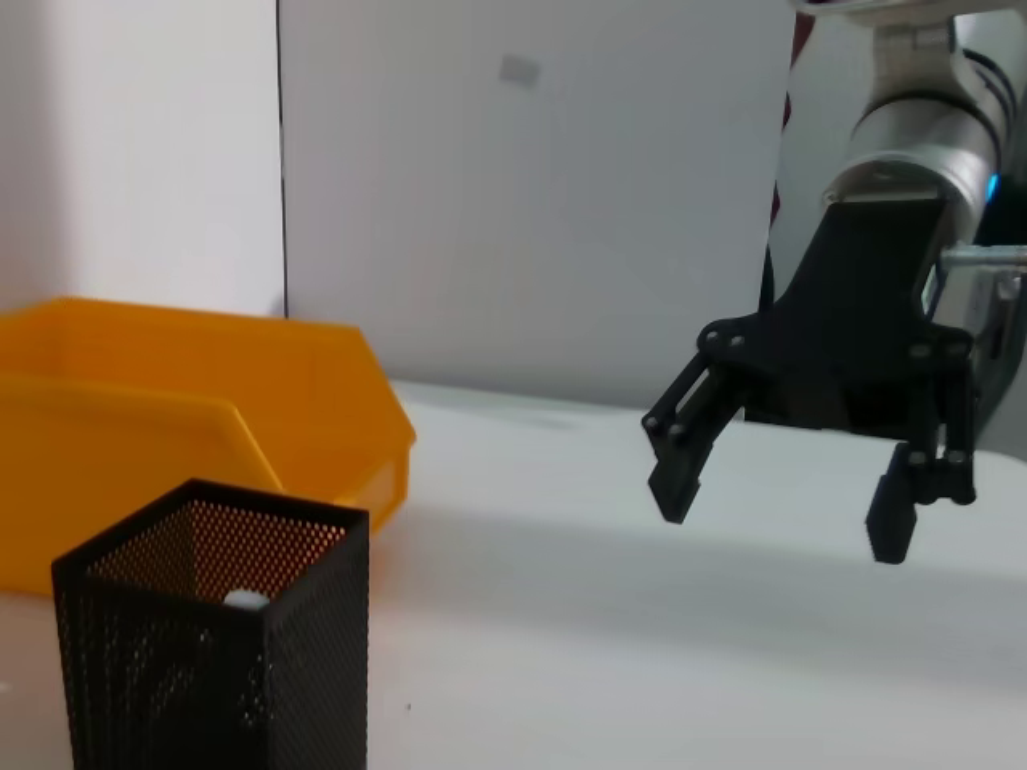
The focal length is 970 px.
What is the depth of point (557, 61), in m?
0.763
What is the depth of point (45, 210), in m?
0.559
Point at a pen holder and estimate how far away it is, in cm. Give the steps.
Pixel: (183, 677)
Opposite edges: (58, 625), (366, 625)
Span in the image = 366 - 58 = 308 px
Actual span ≈ 9.8 cm
Distance from the camera = focal length × actual span / span in the image = 970 × 9.8 / 308 = 30.9 cm
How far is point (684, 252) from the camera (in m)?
0.787
